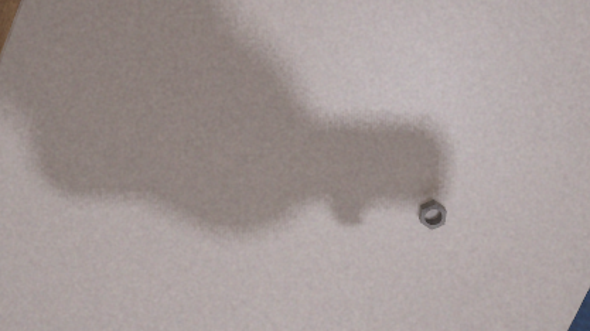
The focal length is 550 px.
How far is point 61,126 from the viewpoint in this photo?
0.215 m

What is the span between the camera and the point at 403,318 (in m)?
0.234

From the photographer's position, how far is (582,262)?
0.219m

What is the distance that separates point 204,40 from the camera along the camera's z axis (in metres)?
0.200

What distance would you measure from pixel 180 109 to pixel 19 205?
8.1 cm

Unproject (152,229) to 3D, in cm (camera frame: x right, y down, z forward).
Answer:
(-5.9, 2.6, 22.7)

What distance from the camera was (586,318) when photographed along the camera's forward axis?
0.227m

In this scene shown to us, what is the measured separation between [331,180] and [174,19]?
84 millimetres

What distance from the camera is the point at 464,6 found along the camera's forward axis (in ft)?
0.622

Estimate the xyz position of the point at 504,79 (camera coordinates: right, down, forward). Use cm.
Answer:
(7.7, -3.1, 19.7)

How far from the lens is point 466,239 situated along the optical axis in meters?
0.219

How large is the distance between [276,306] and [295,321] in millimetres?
11

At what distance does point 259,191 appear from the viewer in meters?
0.218
